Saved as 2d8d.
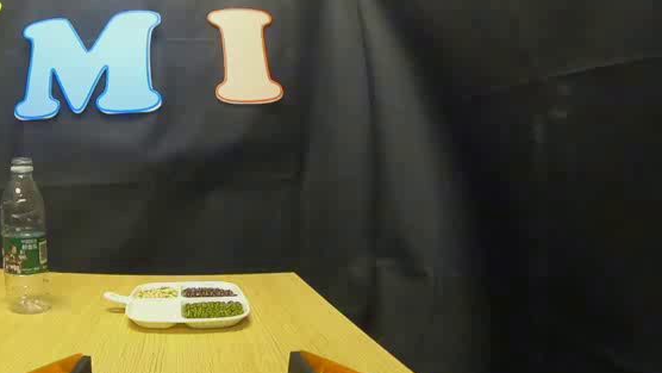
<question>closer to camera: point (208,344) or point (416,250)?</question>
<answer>Point (208,344)</answer>
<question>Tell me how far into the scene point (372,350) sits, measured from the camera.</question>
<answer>37.2 centimeters</answer>
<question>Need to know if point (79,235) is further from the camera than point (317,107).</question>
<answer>No</answer>
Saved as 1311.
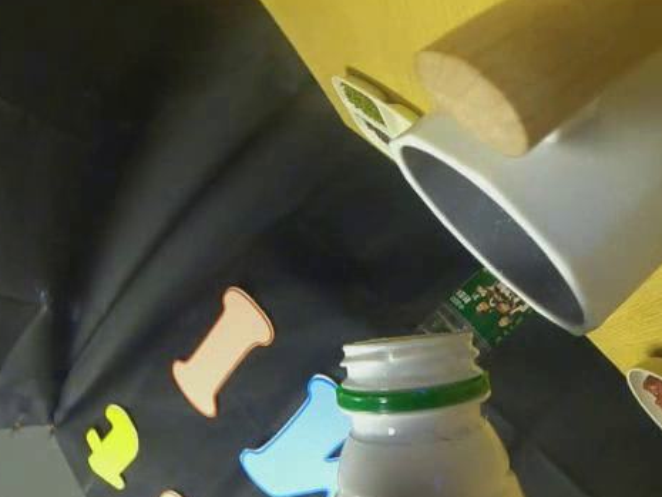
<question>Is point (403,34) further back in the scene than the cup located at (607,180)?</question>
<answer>Yes</answer>
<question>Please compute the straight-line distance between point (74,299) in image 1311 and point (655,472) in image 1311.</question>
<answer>118.7 centimeters</answer>
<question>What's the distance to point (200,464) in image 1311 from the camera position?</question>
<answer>81.8 centimeters</answer>
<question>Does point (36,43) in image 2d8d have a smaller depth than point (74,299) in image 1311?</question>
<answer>Yes</answer>
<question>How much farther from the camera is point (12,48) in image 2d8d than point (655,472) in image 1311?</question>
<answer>15.6 centimeters</answer>
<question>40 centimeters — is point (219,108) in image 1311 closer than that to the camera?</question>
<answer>No</answer>
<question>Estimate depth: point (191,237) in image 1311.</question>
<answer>92.2 centimeters</answer>
